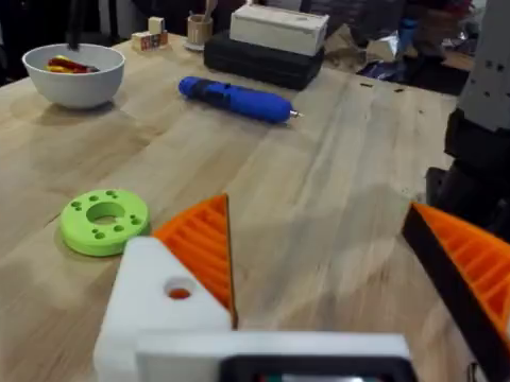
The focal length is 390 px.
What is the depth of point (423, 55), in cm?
139.6
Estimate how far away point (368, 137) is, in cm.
64.9
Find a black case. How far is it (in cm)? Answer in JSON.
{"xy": [281, 68], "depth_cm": 77.6}
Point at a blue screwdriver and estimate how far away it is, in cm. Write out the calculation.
Location: (262, 105)
Edge pixels: (179, 84), (299, 115)
Apparent size = √((299 − 179)² + (115 − 84)²) = 124 px
True size ≈ 22.0 cm
Distance = focal length × true size ÷ apparent size = 390 × 22.0 ÷ 124 = 69.2 cm
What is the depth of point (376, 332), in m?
0.34
